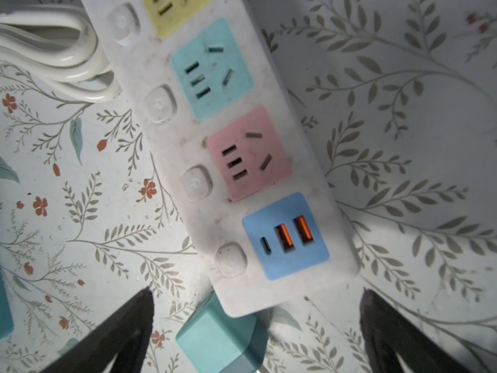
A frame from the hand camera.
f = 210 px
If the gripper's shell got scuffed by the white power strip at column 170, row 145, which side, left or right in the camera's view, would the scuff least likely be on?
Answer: Right.
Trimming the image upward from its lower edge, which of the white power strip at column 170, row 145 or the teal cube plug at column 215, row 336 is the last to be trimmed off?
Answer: The white power strip.
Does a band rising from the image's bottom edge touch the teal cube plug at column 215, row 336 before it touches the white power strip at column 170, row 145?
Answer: Yes.
